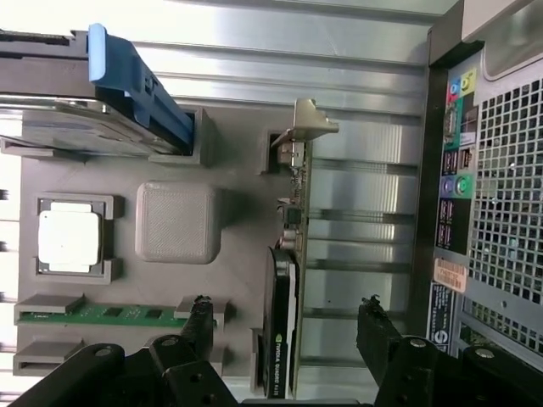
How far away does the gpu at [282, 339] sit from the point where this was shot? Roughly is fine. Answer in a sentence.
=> The camera is 18 cm from the gpu at [282, 339].
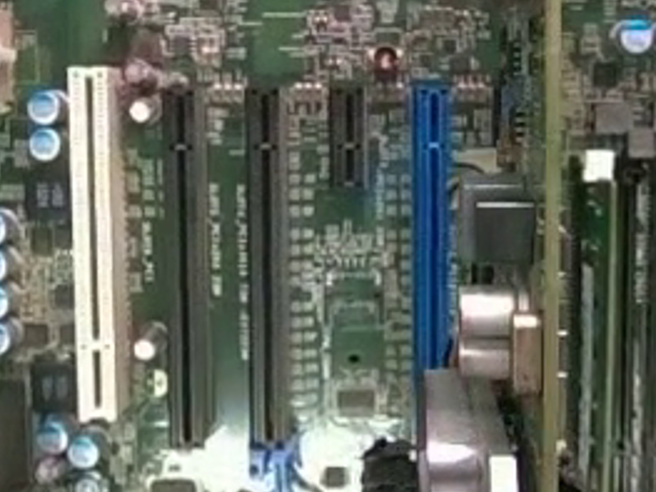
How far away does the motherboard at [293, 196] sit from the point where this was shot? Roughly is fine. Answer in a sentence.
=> The camera is 25 cm from the motherboard at [293, 196].
